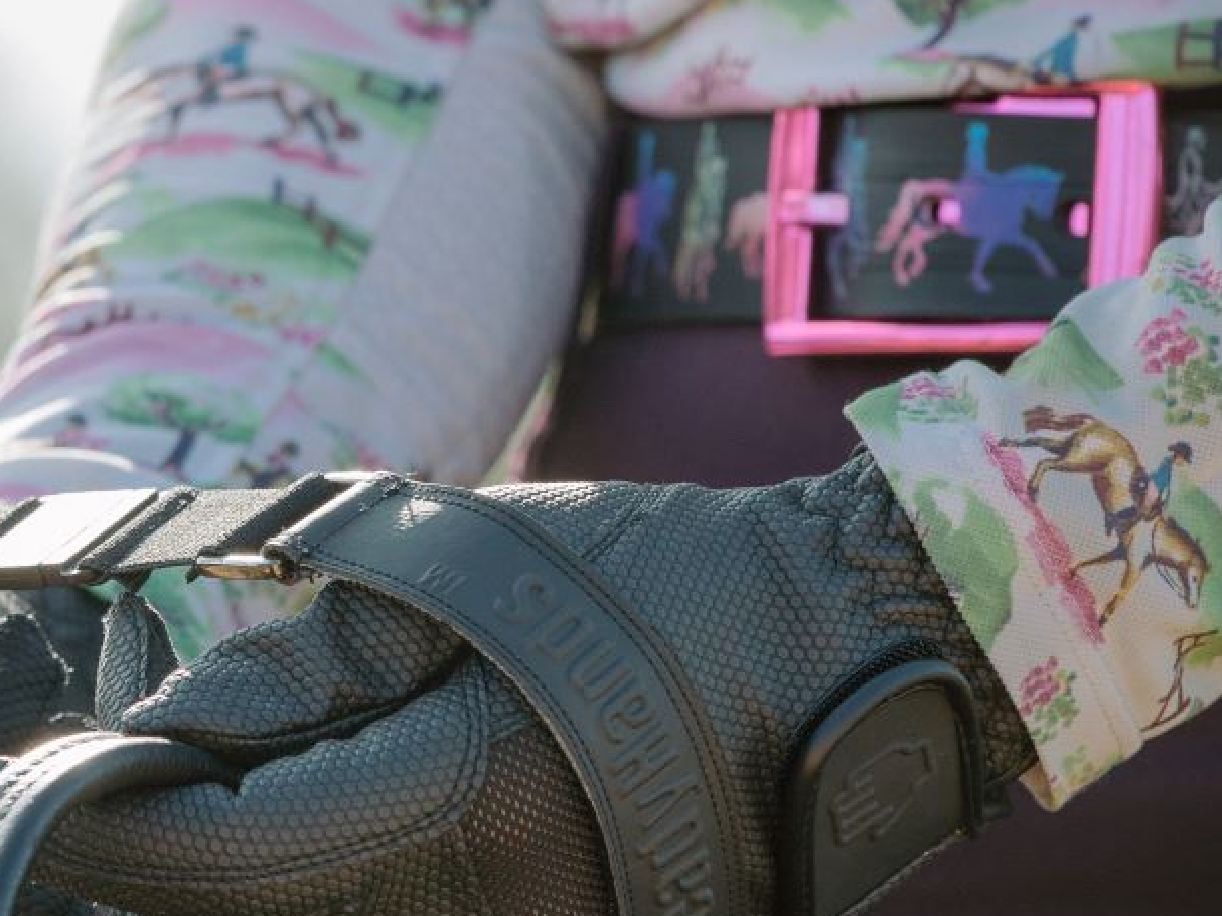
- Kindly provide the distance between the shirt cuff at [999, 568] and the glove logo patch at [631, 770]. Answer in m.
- 0.086 m
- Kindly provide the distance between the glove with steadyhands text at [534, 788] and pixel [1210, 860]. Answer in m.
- 0.197 m
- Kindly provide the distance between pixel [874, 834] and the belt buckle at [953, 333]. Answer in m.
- 0.173 m
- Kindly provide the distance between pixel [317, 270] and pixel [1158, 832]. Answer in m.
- 0.229 m
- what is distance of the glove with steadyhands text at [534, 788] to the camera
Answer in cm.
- 69.4 cm
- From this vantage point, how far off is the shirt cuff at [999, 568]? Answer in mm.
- 748 mm
